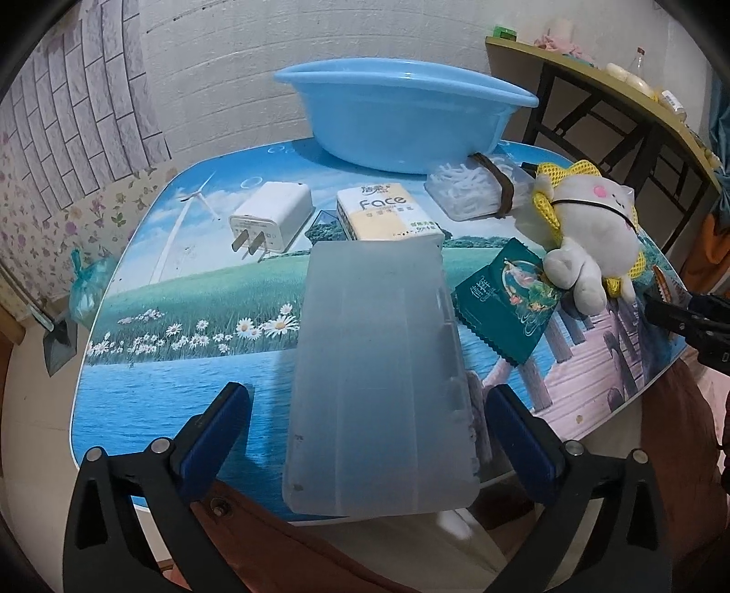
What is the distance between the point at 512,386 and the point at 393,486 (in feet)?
0.26

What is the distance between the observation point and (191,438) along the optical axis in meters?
0.07

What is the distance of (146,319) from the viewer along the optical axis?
13.6 centimetres

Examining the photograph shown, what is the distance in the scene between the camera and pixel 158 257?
170mm

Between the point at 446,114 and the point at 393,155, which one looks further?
the point at 393,155

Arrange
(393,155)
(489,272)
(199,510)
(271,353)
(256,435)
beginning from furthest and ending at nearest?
(393,155), (489,272), (271,353), (256,435), (199,510)

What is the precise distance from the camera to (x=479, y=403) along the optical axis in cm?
11.1

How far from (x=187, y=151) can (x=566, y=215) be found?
2.724ft

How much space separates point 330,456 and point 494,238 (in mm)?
172

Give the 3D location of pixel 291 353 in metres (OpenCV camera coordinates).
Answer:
(-0.035, 0.023, 0.127)

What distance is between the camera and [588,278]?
0.13m

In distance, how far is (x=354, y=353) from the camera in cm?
9.3

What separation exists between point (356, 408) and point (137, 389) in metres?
0.12

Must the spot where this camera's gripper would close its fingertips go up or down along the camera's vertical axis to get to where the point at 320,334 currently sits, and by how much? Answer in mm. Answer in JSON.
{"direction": "up", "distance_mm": 24}

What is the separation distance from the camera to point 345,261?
0.389 ft

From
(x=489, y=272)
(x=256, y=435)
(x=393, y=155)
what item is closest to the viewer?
(x=256, y=435)

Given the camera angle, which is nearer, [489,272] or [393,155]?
[489,272]

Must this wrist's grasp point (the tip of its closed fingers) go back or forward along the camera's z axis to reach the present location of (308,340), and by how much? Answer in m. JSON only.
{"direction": "back", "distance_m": 0.034}

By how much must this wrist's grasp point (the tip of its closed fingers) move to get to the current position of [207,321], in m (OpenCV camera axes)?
(-0.087, -0.026, 0.006)

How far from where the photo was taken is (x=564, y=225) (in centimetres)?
14.5

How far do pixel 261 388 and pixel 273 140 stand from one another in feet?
2.39

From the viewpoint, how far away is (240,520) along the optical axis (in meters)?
0.07

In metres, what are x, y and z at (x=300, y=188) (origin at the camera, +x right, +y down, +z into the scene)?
(-0.043, -0.076, 0.168)

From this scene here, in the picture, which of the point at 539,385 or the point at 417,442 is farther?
the point at 539,385

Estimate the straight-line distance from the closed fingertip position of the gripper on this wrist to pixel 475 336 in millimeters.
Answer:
58

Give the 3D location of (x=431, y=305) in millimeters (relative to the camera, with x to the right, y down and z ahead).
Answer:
(25, 0, 105)

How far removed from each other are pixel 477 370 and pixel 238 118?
76.4 cm
